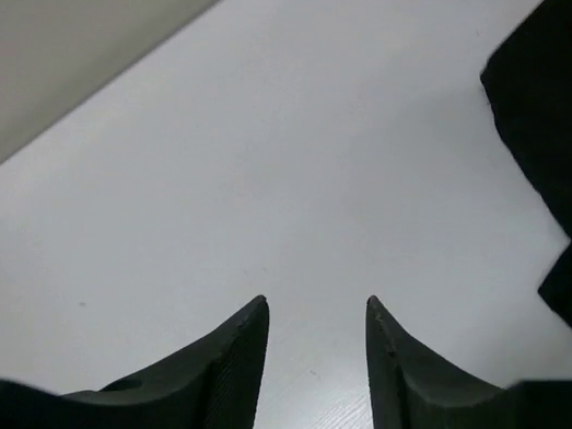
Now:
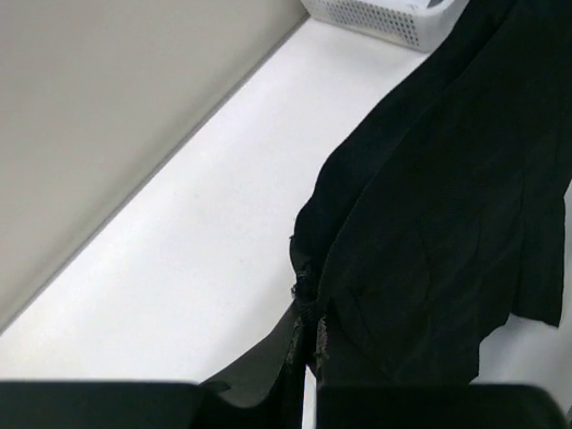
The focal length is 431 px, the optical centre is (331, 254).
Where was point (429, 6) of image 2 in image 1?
out of view
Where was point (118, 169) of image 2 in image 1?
[131, 25]
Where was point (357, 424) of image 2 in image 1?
on the gripper
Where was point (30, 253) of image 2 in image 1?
[20, 101]
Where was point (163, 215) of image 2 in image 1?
[174, 85]
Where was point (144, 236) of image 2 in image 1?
[150, 105]
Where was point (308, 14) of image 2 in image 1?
out of view
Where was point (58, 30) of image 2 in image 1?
out of view
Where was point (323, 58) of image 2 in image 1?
out of view
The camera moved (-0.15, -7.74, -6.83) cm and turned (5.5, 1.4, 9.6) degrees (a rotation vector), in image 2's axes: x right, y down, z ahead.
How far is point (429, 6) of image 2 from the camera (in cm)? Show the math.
In image 1: out of view, so can't triangulate
Depth by eye ≈ 65.4 cm
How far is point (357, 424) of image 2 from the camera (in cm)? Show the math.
In image 1: it moves with the camera, so can't triangulate
Depth by eye ≈ 3.2 cm
